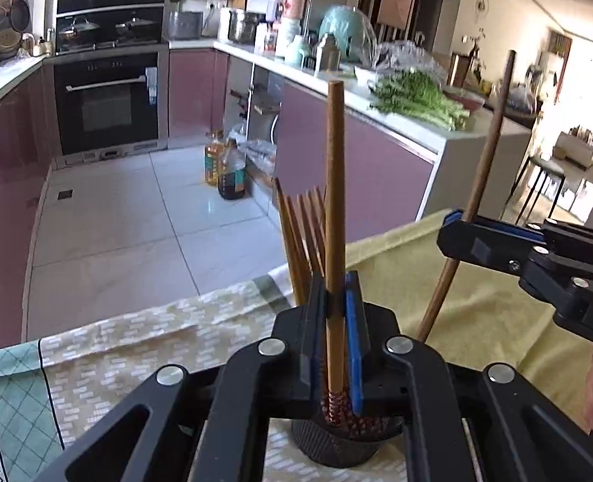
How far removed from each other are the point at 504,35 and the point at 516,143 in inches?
192.89

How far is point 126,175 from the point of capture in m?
1.936

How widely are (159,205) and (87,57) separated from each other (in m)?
1.126

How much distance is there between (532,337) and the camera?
346 millimetres

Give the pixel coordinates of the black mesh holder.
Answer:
(344, 443)

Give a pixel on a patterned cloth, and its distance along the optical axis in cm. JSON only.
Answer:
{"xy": [126, 365], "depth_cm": 28.2}

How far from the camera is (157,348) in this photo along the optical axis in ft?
1.010

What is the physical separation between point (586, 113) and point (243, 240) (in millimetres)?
6720

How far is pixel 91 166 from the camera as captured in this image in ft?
6.445

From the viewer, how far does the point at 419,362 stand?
7.3 centimetres

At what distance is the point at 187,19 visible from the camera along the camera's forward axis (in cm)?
183.6

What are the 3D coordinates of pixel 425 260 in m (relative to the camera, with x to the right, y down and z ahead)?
(0.188, 0.032, 0.460)

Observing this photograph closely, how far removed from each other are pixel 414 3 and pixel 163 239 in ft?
12.640

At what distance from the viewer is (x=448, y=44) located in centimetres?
352.3

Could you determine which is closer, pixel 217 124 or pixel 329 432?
pixel 329 432

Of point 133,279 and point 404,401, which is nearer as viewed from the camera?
point 404,401

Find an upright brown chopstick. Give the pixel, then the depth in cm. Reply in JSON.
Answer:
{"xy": [333, 194], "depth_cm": 11.2}

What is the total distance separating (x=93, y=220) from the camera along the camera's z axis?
5.103 feet

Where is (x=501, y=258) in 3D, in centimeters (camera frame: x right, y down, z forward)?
(8.9, 1.0, 12.4)

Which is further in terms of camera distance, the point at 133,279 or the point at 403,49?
the point at 133,279
